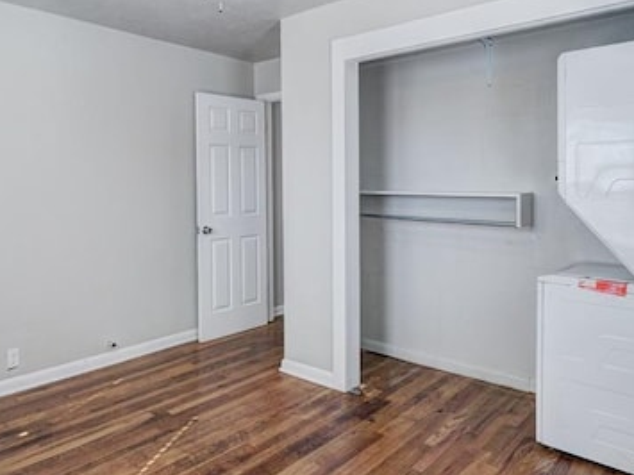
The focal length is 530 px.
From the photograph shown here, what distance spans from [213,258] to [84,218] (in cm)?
123

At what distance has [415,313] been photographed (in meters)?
4.14

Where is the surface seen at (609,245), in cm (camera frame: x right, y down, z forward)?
(132, 3, 262)

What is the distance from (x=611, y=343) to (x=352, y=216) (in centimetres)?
155

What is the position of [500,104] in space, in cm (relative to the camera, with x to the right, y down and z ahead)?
(119, -89, 363)

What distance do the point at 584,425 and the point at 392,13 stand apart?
2.40 metres

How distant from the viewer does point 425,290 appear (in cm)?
407

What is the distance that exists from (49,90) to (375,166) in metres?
2.49

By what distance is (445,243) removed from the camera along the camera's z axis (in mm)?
3958

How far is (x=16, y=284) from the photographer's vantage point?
10.9 feet

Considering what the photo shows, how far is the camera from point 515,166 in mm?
3608

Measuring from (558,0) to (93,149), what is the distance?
3.03m

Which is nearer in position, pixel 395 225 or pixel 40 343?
pixel 40 343

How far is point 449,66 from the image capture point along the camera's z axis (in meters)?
3.82

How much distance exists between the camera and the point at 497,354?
3781 mm

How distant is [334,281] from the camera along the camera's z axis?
3575mm

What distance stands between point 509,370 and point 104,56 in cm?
358

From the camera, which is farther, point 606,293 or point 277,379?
point 277,379

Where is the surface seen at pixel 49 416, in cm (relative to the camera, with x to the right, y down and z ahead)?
(-158, 105, 305)

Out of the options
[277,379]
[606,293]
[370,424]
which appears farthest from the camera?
[277,379]

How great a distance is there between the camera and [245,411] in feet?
10.6

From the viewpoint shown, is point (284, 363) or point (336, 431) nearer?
point (336, 431)

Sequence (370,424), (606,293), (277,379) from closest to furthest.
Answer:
1. (606,293)
2. (370,424)
3. (277,379)
